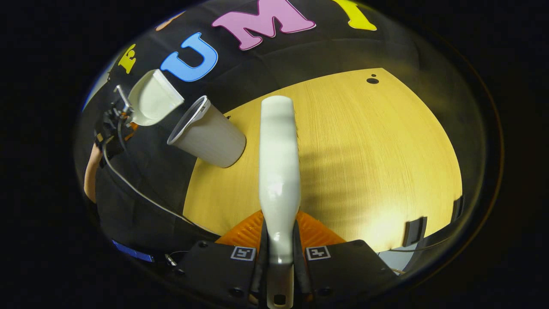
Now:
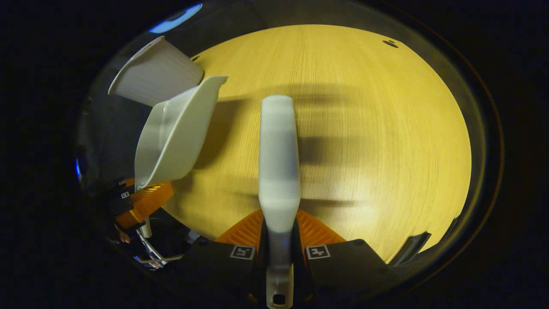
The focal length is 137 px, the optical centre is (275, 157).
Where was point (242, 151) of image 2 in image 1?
hidden
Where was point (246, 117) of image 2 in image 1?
hidden
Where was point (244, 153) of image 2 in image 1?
hidden
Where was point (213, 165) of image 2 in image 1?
hidden
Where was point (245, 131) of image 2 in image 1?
hidden
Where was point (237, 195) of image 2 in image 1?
hidden
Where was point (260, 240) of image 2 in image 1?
on the gripper
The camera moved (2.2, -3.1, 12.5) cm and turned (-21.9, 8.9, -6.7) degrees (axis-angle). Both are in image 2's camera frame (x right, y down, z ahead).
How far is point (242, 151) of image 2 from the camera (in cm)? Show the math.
Same point in image 1: hidden, so can't triangulate
Depth: about 17.1 cm
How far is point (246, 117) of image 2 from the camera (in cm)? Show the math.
Same point in image 1: hidden, so can't triangulate
Depth: about 17.4 cm
